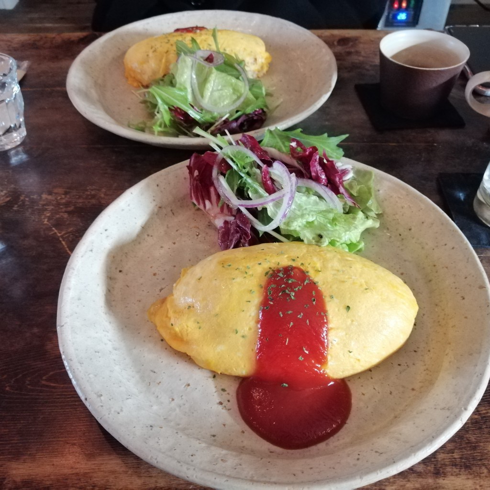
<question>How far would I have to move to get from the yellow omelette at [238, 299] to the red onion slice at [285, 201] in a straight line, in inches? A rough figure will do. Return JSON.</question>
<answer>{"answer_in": 3}</answer>
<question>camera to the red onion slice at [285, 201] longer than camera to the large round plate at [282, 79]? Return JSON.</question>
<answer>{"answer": false}</answer>
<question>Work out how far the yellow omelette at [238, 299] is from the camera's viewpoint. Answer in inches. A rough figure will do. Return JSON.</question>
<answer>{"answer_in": 16}</answer>
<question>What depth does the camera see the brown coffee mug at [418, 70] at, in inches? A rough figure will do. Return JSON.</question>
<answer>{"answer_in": 22}</answer>
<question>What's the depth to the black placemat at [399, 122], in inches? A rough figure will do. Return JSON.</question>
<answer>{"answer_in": 23}</answer>
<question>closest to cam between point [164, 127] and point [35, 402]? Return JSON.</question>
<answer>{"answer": "point [35, 402]"}</answer>
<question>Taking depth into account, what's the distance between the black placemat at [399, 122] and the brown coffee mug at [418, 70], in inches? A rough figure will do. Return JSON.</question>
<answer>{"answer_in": 2}</answer>
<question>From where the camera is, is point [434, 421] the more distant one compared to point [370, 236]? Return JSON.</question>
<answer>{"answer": false}</answer>
